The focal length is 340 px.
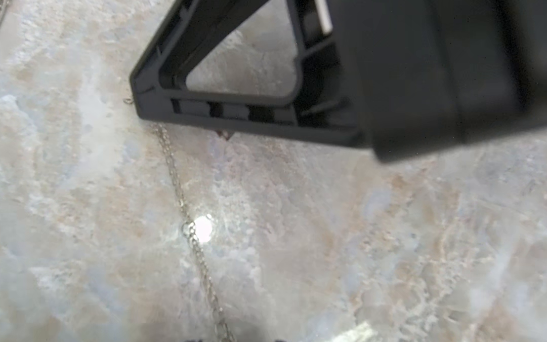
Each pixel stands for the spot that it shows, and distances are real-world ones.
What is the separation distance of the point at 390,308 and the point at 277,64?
0.088 m

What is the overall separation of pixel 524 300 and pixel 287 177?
0.087 meters

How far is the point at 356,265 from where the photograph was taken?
11.5 centimetres

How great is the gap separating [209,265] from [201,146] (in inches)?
1.47

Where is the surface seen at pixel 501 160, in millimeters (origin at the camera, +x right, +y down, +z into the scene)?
(83, -4, 136)

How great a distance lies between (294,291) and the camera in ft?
0.356

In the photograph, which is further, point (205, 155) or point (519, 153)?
point (519, 153)

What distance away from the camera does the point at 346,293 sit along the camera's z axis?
0.112 m

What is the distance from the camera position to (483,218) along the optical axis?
0.128 metres

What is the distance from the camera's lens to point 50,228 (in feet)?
0.323

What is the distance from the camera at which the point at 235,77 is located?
12.5 centimetres

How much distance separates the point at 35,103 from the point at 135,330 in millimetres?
78

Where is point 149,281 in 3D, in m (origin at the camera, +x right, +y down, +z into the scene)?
(-0.038, 0.031, 0.100)

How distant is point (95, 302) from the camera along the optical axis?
0.096 meters

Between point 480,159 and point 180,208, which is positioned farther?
point 480,159

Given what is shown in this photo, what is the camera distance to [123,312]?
0.097m

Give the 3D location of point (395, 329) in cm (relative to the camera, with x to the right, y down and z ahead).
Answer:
(3.7, 4.6, 11.2)

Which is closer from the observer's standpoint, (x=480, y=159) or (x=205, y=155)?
(x=205, y=155)

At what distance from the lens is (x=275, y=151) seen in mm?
120

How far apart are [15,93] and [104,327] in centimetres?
7.9

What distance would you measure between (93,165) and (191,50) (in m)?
0.048
